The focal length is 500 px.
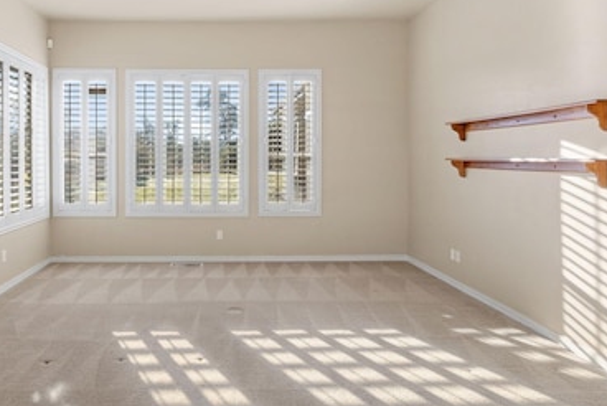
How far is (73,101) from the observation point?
228 inches

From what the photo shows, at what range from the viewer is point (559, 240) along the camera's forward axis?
3826 mm

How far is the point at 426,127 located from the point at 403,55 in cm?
108

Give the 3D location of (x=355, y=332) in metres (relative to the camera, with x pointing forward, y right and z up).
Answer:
(3.91, 0.37, -0.97)

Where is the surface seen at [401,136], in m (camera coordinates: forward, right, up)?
(6.49, 1.20, 0.86)

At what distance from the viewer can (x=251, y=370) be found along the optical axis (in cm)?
313

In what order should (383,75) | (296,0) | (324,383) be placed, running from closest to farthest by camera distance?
(324,383) < (296,0) < (383,75)

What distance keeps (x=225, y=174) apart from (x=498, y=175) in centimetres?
311

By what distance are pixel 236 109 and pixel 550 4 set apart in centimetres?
353

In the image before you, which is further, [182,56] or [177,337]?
[182,56]

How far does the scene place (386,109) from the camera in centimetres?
641

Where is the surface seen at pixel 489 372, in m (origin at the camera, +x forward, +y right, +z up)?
(3.31, 1.10, -1.02)

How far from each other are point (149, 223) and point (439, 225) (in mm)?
3410

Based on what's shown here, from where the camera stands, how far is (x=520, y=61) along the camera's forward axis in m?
4.16

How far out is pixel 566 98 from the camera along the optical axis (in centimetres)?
368

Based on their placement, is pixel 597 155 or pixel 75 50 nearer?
pixel 597 155

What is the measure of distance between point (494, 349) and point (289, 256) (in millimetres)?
3034

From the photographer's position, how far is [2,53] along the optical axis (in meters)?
4.42

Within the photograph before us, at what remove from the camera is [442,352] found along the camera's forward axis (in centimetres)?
360

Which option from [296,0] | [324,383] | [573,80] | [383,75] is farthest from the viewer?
[383,75]

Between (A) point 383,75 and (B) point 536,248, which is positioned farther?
(A) point 383,75

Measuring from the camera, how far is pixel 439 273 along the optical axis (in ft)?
18.8

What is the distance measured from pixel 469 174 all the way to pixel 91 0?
13.9 feet
